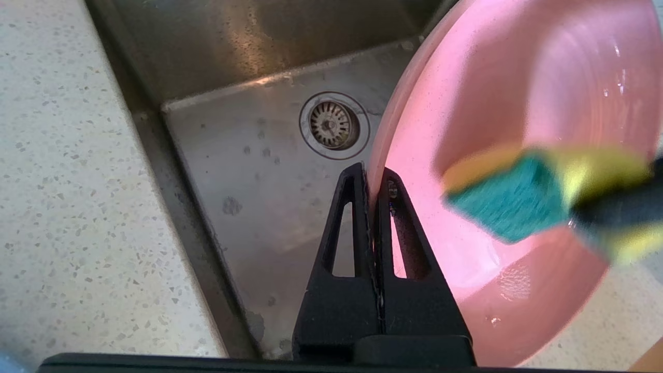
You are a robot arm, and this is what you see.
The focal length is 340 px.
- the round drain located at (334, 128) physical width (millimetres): 114
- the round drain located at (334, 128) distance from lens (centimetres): 53.7
